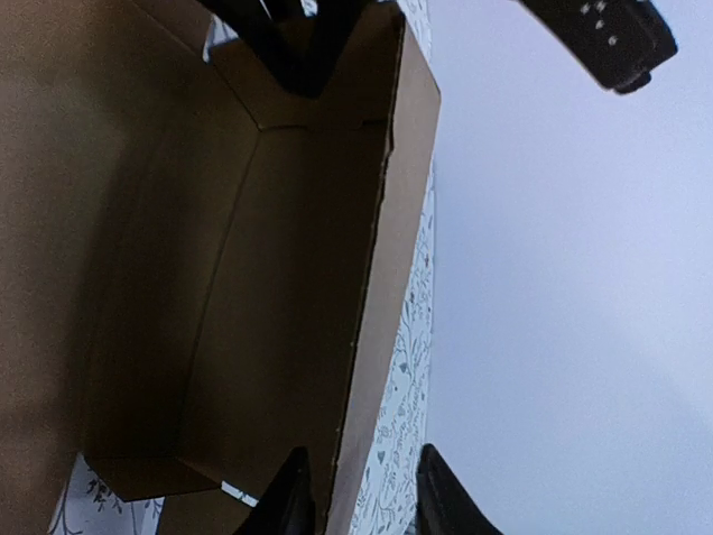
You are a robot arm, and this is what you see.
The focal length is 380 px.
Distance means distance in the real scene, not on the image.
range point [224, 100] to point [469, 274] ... 45.9 centimeters
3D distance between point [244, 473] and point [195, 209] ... 11.9 centimeters
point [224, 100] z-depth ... 16.6 centimeters
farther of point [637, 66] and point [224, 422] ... Point [224, 422]
